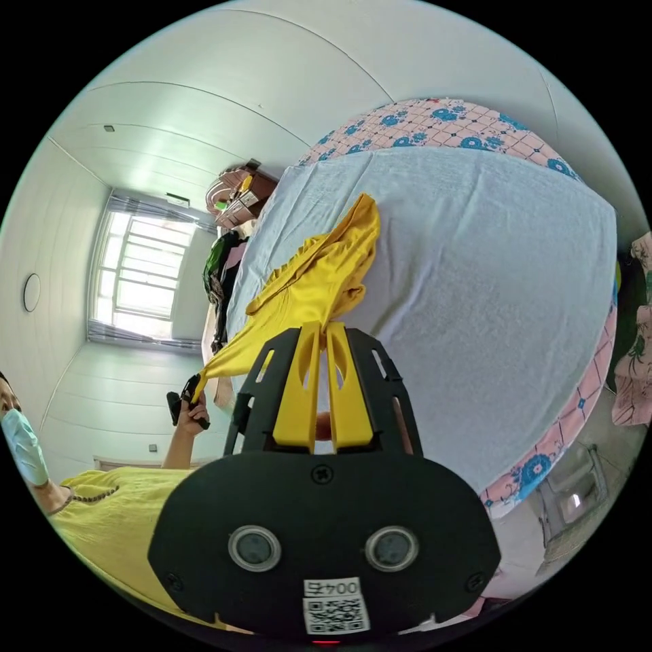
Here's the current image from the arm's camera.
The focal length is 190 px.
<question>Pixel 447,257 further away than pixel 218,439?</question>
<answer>No.</answer>
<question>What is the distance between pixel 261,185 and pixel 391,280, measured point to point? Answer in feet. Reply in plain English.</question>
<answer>The distance from pixel 261,185 to pixel 391,280 is 5.1 feet.</answer>
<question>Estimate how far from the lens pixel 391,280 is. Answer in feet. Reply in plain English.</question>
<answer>From the viewpoint of this photo, pixel 391,280 is 1.1 feet away.</answer>
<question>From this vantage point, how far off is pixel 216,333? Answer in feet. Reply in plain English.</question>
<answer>Measured from the camera, pixel 216,333 is 6.7 feet away.</answer>
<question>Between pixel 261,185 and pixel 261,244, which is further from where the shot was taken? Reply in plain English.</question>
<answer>As for pixel 261,244 and pixel 261,185, the farther away is pixel 261,185.</answer>
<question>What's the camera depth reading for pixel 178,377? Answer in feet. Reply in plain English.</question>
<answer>The distance between the camera and pixel 178,377 comes out to 9.4 feet.</answer>
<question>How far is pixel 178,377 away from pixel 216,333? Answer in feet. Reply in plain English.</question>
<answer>Straight-line distance, pixel 178,377 to pixel 216,333: 6.2 feet.</answer>
